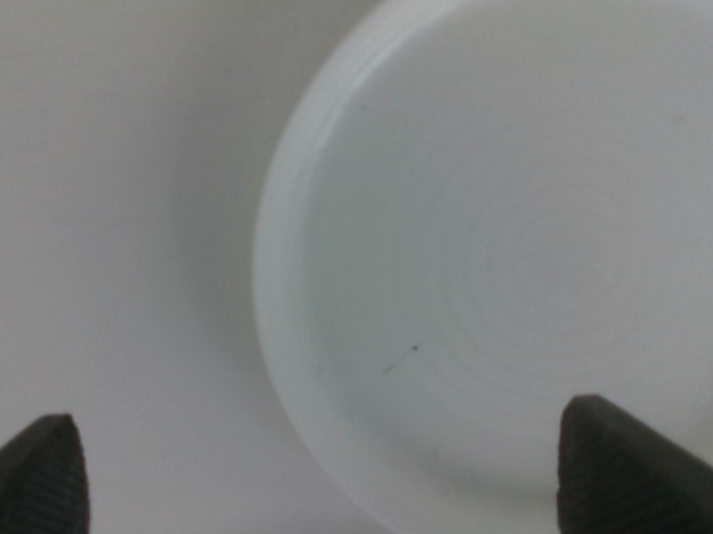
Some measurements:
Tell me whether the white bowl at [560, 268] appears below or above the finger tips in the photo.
above
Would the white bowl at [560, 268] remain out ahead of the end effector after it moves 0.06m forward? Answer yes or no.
yes
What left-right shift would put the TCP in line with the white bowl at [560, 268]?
0.068m right
